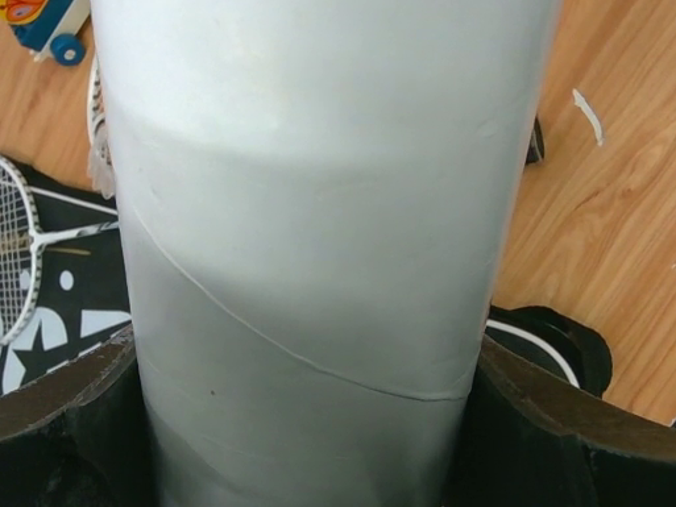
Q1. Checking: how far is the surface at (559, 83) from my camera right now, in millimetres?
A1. 308 millimeters.

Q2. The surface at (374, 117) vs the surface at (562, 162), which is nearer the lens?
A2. The surface at (374, 117).

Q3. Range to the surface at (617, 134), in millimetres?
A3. 293 millimeters.

